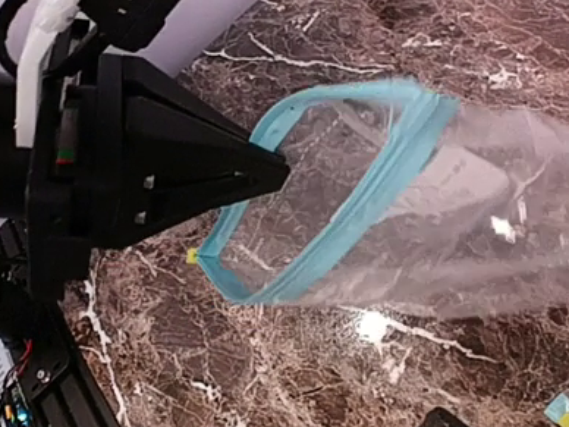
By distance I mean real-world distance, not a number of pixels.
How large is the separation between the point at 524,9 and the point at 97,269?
0.53 m

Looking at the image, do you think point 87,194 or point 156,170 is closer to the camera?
point 87,194

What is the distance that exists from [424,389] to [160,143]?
9.96 inches

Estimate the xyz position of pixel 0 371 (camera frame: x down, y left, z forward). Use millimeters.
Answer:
(184, 311, 481)

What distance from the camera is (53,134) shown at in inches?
5.60

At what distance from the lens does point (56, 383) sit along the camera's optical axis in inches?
17.40

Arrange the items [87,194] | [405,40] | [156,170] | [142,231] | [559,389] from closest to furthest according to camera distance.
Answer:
[87,194]
[156,170]
[142,231]
[559,389]
[405,40]

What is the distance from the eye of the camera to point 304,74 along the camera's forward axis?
0.55 meters

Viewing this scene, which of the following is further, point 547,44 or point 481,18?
point 481,18

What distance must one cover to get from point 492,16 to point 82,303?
0.53 meters

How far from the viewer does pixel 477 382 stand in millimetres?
307

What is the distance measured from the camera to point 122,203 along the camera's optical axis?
0.17 m

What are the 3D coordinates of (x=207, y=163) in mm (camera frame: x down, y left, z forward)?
(-18, 28, 181)

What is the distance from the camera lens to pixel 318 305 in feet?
1.27

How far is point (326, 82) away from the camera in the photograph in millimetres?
526

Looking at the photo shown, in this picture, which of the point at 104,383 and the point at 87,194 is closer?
the point at 87,194

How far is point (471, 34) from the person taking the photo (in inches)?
18.67

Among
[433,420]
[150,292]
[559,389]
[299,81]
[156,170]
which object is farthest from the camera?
[299,81]

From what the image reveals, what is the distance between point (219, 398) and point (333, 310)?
0.11m

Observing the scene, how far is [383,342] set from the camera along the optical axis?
350 mm

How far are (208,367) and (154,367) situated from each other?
0.179 ft

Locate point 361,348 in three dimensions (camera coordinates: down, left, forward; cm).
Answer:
(9.7, -5.7, 35.5)

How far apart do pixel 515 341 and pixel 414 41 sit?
0.33 metres
